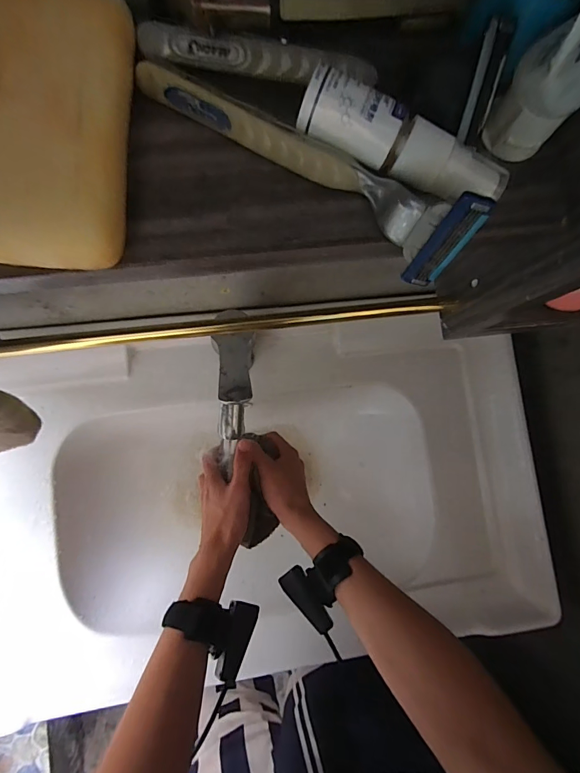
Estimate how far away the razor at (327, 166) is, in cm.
13.9
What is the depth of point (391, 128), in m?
0.132
